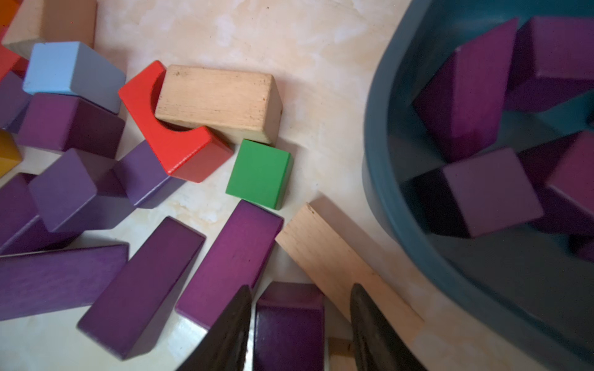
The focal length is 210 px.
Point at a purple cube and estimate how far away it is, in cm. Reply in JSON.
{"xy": [289, 340], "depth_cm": 7.8}
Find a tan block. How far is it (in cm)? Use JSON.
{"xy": [232, 102], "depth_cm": 10.6}
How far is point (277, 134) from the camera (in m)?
0.128
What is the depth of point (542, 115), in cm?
11.7
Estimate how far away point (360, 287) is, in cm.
9.3
